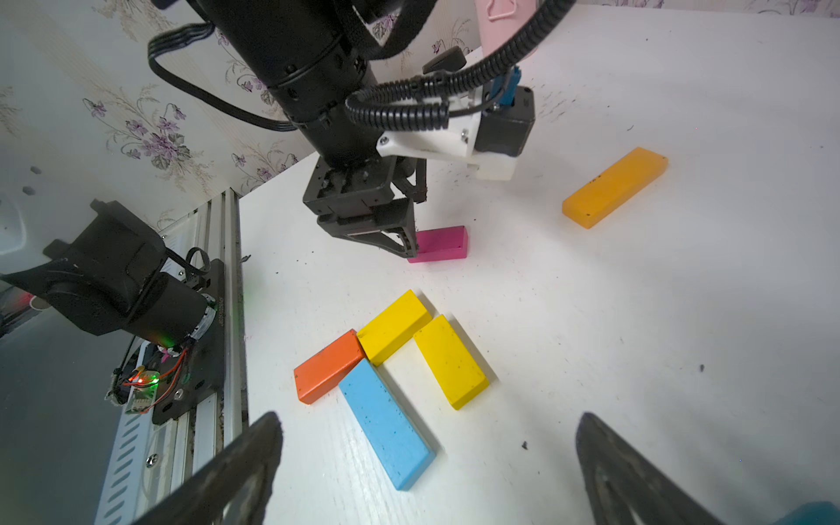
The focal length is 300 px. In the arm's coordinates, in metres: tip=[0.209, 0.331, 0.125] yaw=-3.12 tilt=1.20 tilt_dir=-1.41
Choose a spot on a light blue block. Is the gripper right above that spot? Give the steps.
Light blue block: pixel (404, 453)
Spot straight below the gripper: (484, 479)
Gap right in the picture ≈ -0.048 m
Gap up in the picture ≈ 0.012 m
Picture right, in the arm's axes = (cos(yaw), sin(yaw)) = (cos(-3.12), sin(-3.12)) = (-1.000, -0.022)
Picture up, in the arm's axes = (-sin(yaw), cos(yaw)) = (0.022, -1.000)
Move = gap right · picture right + gap up · picture up = -0.048 · (-1.000, -0.022) + 0.012 · (0.022, -1.000) = (0.048, -0.011) m
Goal = tip + move = (0.209, 0.331) + (0.048, -0.011) = (0.257, 0.320) m
Length of the move = √(0.048² + (-0.011)²) = 0.049 m
Lined up (within 0.02 m)? 0.049 ≥ 0.02, so no
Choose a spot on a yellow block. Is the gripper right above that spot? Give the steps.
Yellow block: pixel (634, 172)
Spot straight below the gripper: (484, 479)
Gap right in the picture ≈ 0.160 m
Gap up in the picture ≈ 0.203 m
Picture right, in the arm's axes = (cos(yaw), sin(yaw)) = (cos(-3.12), sin(-3.12)) = (-1.000, -0.022)
Picture up, in the arm's axes = (-sin(yaw), cos(yaw)) = (0.022, -1.000)
Move = gap right · picture right + gap up · picture up = 0.160 · (-1.000, -0.022) + 0.203 · (0.022, -1.000) = (-0.156, -0.207) m
Goal = tip + move = (0.209, 0.331) + (-0.156, -0.207) = (0.053, 0.124) m
Length of the move = √((-0.156)² + (-0.207)²) = 0.259 m
Lined up (within 0.02 m)? 0.259 ≥ 0.02, so no
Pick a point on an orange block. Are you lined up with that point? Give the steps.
Orange block: pixel (325, 369)
Spot straight below the gripper: (484, 479)
Gap right in the picture ≈ -0.121 m
Gap up in the picture ≈ 0.072 m
Picture right, in the arm's axes = (cos(yaw), sin(yaw)) = (cos(-3.12), sin(-3.12)) = (-1.000, -0.022)
Picture up, in the arm's axes = (-sin(yaw), cos(yaw)) = (0.022, -1.000)
Move = gap right · picture right + gap up · picture up = -0.121 · (-1.000, -0.022) + 0.072 · (0.022, -1.000) = (0.123, -0.069) m
Goal = tip + move = (0.209, 0.331) + (0.123, -0.069) = (0.332, 0.262) m
Length of the move = √(0.123² + (-0.069)²) = 0.141 m
Lined up (within 0.02 m)? 0.141 ≥ 0.02, so no
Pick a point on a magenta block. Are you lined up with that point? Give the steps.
Magenta block: pixel (441, 245)
Spot straight below the gripper: (484, 479)
Gap right in the picture ≈ -0.016 m
Gap up in the picture ≈ 0.171 m
Picture right, in the arm's axes = (cos(yaw), sin(yaw)) = (cos(-3.12), sin(-3.12)) = (-1.000, -0.022)
Picture up, in the arm's axes = (-sin(yaw), cos(yaw)) = (0.022, -1.000)
Move = gap right · picture right + gap up · picture up = -0.016 · (-1.000, -0.022) + 0.171 · (0.022, -1.000) = (0.020, -0.171) m
Goal = tip + move = (0.209, 0.331) + (0.020, -0.171) = (0.229, 0.160) m
Length of the move = √(0.020² + (-0.171)²) = 0.172 m
Lined up (within 0.02 m)? 0.172 ≥ 0.02, so no
